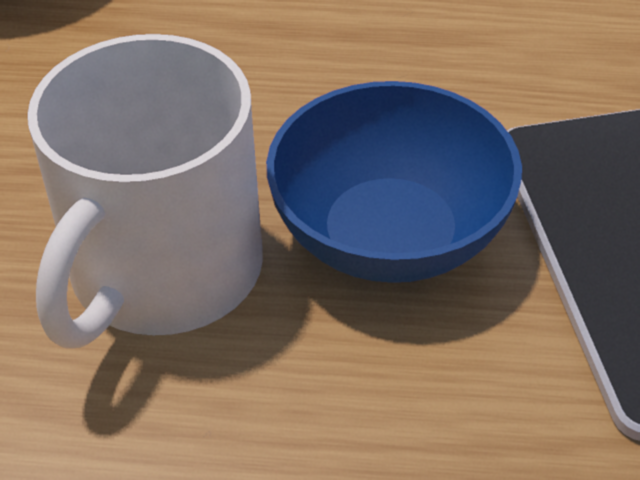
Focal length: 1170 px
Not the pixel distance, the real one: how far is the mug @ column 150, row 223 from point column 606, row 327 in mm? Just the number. 171
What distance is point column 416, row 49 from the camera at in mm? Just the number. 554
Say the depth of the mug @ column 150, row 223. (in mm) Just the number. 396
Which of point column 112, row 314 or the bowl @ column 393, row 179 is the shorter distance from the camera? point column 112, row 314
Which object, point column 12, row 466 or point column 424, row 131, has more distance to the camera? point column 424, row 131
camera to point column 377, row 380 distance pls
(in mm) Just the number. 426
